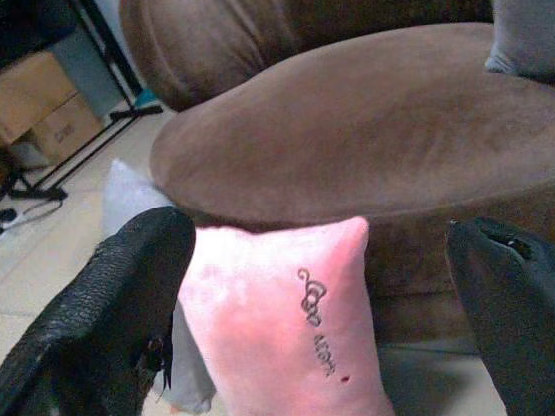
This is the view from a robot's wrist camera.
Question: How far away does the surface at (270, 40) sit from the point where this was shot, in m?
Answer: I'd say 0.823 m.

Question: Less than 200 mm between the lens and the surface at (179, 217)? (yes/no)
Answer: yes

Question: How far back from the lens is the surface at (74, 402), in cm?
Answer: The depth is 6.0 cm.

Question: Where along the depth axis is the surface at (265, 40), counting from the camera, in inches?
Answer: Looks like 32.3 in.

